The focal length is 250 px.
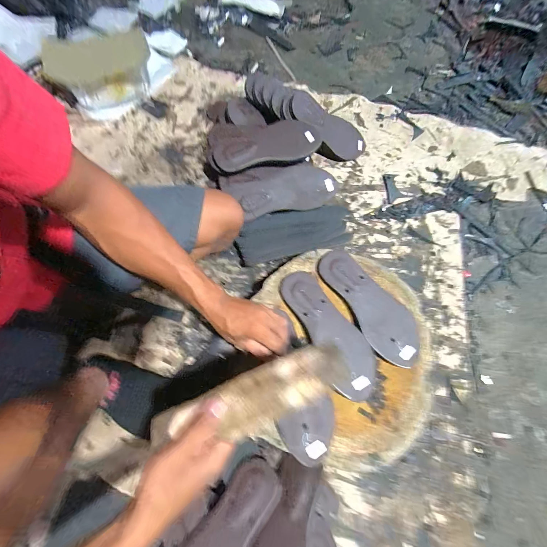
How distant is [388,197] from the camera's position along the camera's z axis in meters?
0.660

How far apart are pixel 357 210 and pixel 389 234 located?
0.323ft

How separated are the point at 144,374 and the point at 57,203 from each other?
0.346m

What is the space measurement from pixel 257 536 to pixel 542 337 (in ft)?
2.217

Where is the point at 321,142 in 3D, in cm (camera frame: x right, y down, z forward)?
(11.6, -31.4, 61.2)

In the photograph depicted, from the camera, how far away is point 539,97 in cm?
81.3

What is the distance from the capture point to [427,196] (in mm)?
675

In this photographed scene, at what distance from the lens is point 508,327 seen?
0.556 m

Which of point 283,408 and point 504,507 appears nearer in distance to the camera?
point 283,408

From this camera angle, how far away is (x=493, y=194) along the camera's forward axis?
676 millimetres

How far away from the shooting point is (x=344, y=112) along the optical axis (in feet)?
2.443

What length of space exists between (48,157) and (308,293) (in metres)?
0.389

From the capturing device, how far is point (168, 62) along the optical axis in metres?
0.818

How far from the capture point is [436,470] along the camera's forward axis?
455 mm

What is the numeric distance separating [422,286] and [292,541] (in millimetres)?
523

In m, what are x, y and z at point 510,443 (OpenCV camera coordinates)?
(0.450, 0.322, 0.479)

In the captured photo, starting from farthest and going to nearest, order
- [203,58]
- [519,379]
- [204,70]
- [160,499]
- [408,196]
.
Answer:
[203,58], [204,70], [408,196], [519,379], [160,499]

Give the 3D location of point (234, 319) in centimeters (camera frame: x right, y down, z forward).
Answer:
(-5.9, 7.0, 38.8)

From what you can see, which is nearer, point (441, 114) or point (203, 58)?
point (441, 114)

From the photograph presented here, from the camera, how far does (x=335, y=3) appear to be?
1.028 m

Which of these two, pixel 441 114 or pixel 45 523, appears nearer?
pixel 45 523

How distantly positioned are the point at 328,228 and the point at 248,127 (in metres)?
0.327

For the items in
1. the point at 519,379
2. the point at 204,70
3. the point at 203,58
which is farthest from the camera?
the point at 203,58
